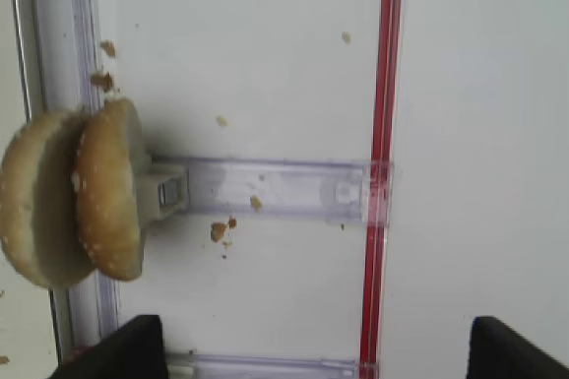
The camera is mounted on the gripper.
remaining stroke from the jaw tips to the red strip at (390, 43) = 17.4cm
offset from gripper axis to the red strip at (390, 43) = 4.0cm right and 6.8cm up
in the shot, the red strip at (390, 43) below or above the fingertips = above
